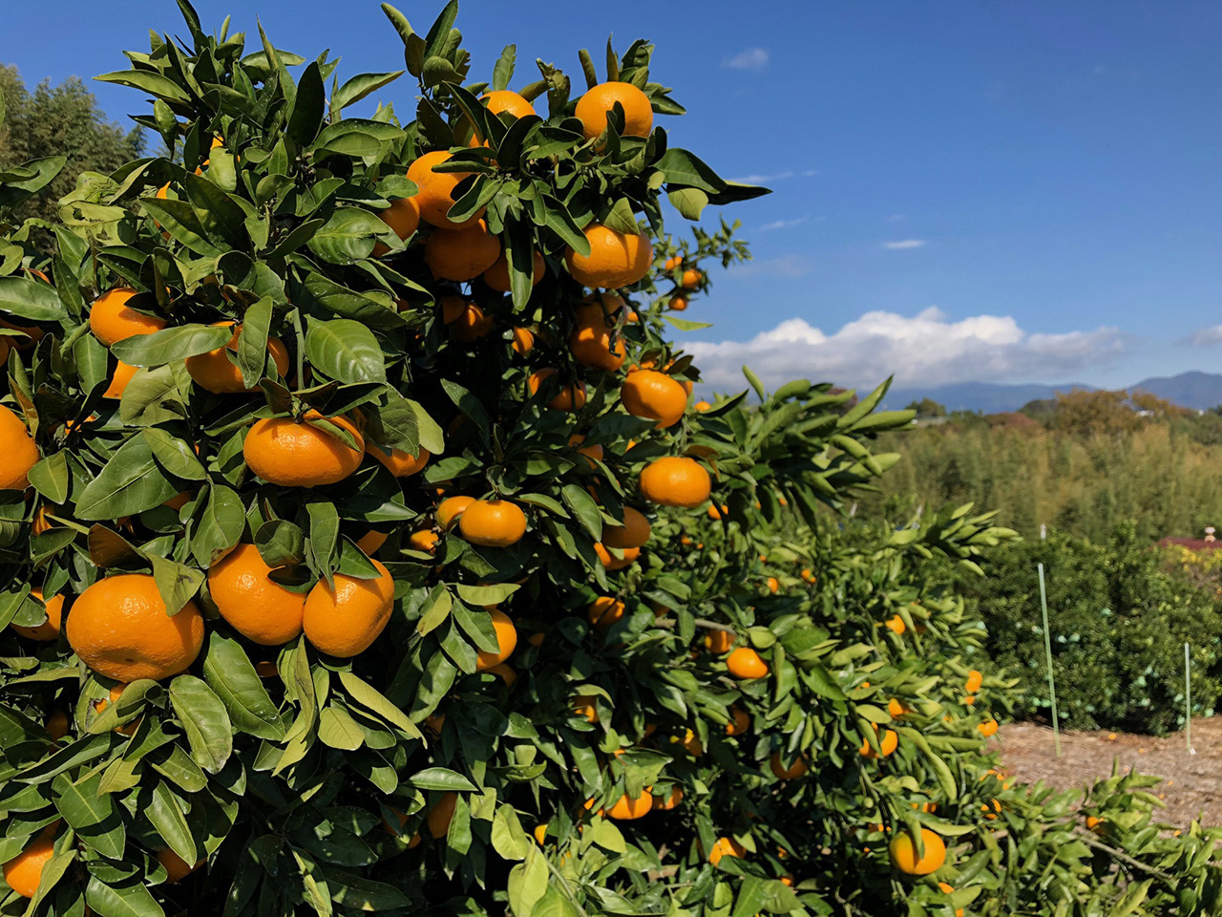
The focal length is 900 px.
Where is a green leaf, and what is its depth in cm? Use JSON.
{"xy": [170, 344], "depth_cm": 49.5}
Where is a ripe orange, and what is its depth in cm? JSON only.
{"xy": [134, 629], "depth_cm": 49.7}
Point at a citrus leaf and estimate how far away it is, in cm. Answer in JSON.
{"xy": [241, 689], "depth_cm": 51.7}
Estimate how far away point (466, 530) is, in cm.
67.4
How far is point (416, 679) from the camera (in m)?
0.634
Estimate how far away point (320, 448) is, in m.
0.497
